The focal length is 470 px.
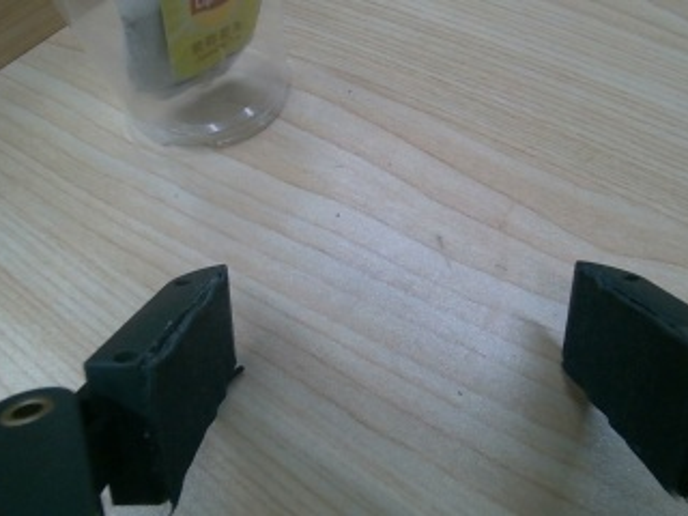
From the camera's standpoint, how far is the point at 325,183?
128 mm

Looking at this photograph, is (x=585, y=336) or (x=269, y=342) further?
(x=269, y=342)

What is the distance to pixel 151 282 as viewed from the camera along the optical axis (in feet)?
0.375

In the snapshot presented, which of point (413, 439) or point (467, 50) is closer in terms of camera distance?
point (413, 439)

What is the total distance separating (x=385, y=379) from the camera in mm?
101

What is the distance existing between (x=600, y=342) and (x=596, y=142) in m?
0.079

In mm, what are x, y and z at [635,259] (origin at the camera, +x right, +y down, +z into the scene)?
(73, 0, 113)

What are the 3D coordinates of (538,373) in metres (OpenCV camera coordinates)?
(0.043, 0.025, 0.100)

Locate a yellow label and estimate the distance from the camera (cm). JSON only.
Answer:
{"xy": [205, 26], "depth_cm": 11.3}

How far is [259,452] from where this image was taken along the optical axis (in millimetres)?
95

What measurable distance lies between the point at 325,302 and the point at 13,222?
0.085 meters

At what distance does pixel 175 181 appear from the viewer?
130mm

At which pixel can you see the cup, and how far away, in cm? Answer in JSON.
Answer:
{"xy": [192, 65], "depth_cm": 11.9}

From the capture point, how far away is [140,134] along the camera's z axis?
5.45 inches

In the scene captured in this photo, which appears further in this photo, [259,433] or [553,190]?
[553,190]

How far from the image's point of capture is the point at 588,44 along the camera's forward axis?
154 mm

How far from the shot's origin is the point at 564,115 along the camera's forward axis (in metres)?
0.138

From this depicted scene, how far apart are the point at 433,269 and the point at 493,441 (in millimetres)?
41

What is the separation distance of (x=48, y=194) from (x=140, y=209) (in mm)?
27
